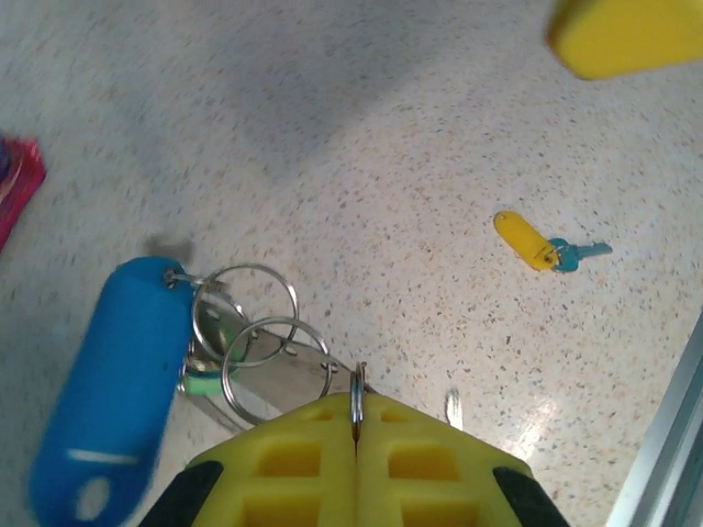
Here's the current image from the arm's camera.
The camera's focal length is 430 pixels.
**Question:** Find the distance between the spot at pixel (413, 201) and the camera.
**Answer:** The spot at pixel (413, 201) sits about 28 centimeters away.

**Question:** what depth is the spot at pixel (140, 115) at
**Answer:** The spot at pixel (140, 115) sits about 27 centimeters away.

**Question:** Camera-to-spot at pixel (40, 197) range?
**Answer:** The camera is 24 centimeters from the spot at pixel (40, 197).

**Question:** What's nearer the camera in this picture, the spot at pixel (598, 130) or the spot at pixel (681, 509)?
**Answer:** The spot at pixel (681, 509).

**Question:** What's the camera's distance to the spot at pixel (369, 208)?
**Answer:** Roughly 27 centimeters from the viewpoint.

**Question:** depth of the spot at pixel (371, 189)
**Answer:** Looks like 28 centimeters.

